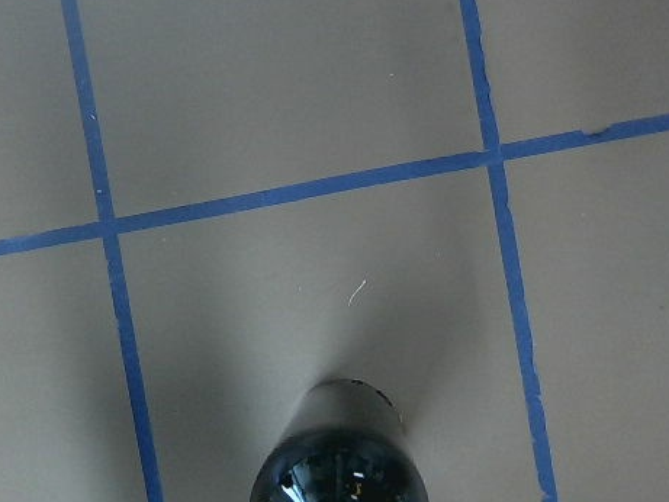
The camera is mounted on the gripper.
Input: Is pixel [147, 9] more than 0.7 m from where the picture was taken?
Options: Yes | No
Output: No
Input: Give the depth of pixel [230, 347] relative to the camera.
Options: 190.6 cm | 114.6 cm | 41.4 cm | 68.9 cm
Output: 41.4 cm
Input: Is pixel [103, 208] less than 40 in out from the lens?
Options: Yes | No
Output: Yes
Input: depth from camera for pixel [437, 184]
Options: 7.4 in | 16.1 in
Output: 16.1 in
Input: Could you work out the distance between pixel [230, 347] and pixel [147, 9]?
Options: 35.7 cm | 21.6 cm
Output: 21.6 cm
